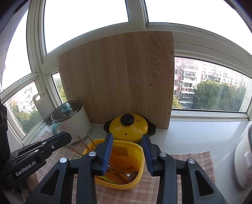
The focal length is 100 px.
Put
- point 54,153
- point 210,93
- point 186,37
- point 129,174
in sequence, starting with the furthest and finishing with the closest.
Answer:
point 210,93 → point 54,153 → point 186,37 → point 129,174

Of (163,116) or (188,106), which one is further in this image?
(188,106)

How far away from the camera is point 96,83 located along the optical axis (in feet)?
1.358

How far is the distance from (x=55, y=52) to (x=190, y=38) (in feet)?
2.229

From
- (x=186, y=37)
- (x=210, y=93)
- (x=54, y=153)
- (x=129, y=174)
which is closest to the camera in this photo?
(x=129, y=174)

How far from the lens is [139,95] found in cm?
39.1

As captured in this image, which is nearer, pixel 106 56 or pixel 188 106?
pixel 106 56

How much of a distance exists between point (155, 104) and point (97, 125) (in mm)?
318

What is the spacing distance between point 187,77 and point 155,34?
26.4cm

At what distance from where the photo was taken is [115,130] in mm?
334

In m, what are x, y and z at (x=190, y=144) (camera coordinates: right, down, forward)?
(0.271, 0.172, 0.323)

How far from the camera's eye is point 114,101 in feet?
1.417

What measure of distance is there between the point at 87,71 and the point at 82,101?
16.7 cm

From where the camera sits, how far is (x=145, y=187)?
21.4 cm

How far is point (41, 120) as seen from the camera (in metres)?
0.566

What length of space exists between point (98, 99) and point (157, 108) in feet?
0.877

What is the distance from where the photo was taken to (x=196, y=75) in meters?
0.382

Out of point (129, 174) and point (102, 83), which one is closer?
point (129, 174)

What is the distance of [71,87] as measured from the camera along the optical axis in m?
0.461

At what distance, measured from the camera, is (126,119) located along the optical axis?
0.334 meters

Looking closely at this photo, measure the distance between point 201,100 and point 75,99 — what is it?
0.694 m

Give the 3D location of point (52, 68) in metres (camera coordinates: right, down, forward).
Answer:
(-0.480, -0.229, 0.482)

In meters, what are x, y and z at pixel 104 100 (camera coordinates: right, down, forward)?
(-0.096, -0.009, 0.442)
